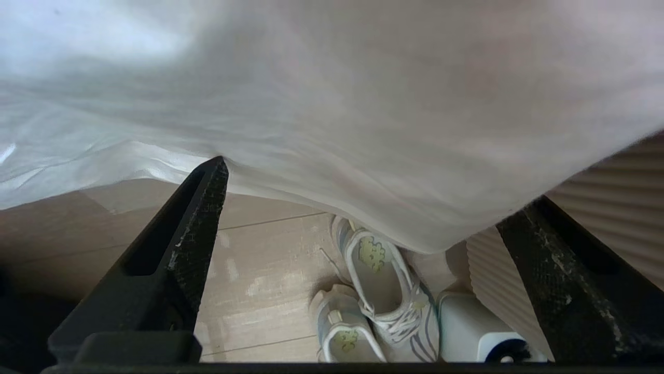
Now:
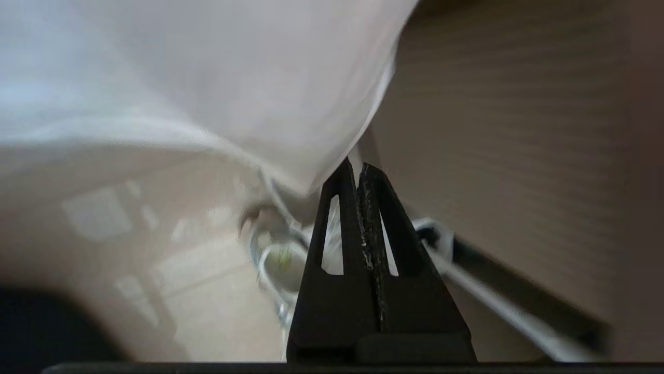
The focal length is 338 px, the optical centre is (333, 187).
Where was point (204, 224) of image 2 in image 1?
[278, 286]
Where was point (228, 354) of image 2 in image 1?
out of view
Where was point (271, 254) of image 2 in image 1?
[339, 333]
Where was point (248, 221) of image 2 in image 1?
[320, 293]
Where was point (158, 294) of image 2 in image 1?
[222, 346]
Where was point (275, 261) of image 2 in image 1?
[340, 340]
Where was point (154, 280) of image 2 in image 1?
[221, 331]
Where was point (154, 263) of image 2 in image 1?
[226, 314]
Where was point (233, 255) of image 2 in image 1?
[299, 323]
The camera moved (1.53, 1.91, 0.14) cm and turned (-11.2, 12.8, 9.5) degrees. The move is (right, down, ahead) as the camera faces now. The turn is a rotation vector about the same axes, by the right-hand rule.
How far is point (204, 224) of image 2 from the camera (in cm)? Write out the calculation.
Same point in image 1: (278, 286)
Lens distortion: small
Without the rotation = (278, 286) rotated by (11.2, -12.8, -9.5) degrees = (213, 235)
Parallax in y = 235 − 224 = 11 px
Pixels from centre = 235 − 187 = 48 px
Depth = (focal length × move down − pixels from centre × move ahead) ÷ parallax = (338 × 1.91 − 48 × 0.14) ÷ 11 = (645.58 − 6.72) ÷ 11 = 638.86 ÷ 11 = 58.1 cm
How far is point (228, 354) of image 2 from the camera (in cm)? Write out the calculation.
Same point in image 1: out of view, so can't triangulate
Estimated depth ≈ 67.3 cm
